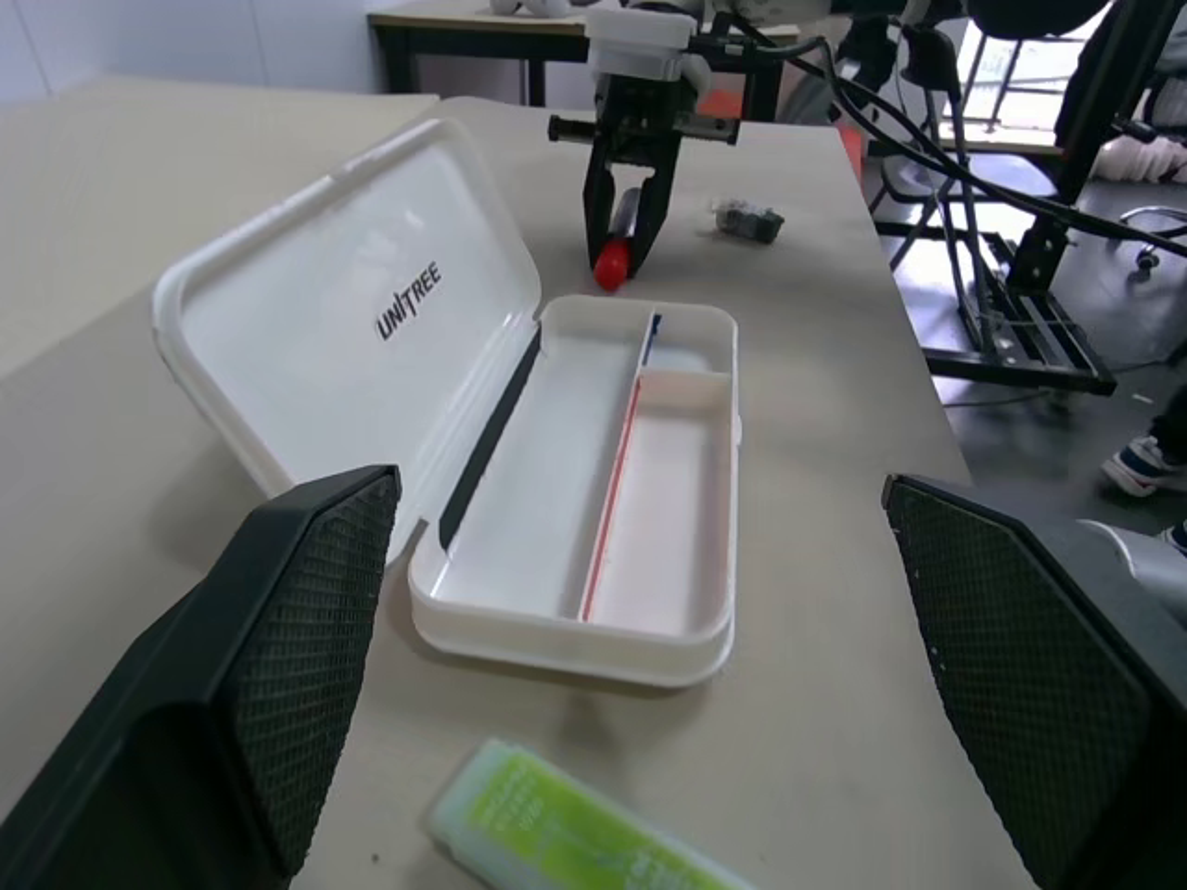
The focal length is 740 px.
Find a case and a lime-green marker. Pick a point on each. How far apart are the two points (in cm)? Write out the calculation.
Case: pixel (364, 325), depth ≈ 23.1 cm
Lime-green marker: pixel (516, 820), depth ≈ 14.7 cm
Offset across the image ≈ 12.7 cm
Depth offset = 23.1 - 14.7 = 8.4 cm
Distance = √(offset across the image² + depth offset²) = √(12.7² + 8.4²) = 15.2 cm
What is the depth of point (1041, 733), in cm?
6.8
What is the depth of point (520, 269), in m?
0.34
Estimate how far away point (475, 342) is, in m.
0.30
